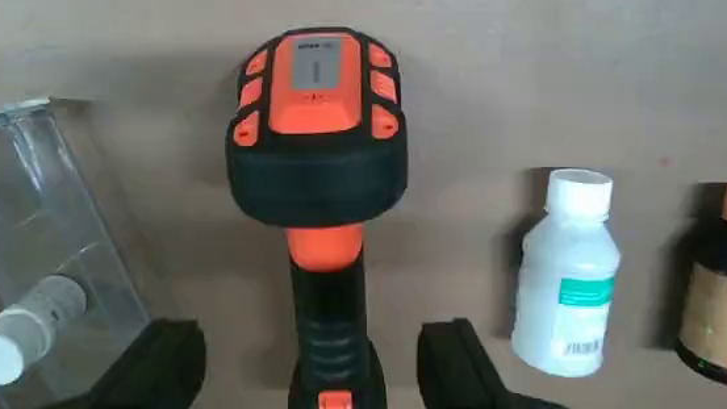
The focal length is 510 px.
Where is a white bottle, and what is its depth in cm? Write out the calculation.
Location: (565, 274)
Opposite edges: (555, 374), (582, 170)
Size in the image = sqrt((582 - 555)^2 + (374 - 170)^2) = 206 px
Physical size: about 10.4 cm
Depth = focal length * physical size / size in the image = 510 * 10.4 / 206 = 25.7 cm
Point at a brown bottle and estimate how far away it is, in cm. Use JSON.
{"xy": [723, 307], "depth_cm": 25.4}
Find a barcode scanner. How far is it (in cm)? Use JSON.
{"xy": [320, 179], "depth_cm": 16.6}
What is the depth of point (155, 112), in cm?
26.0
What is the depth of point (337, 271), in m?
0.197
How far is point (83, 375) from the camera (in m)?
0.302
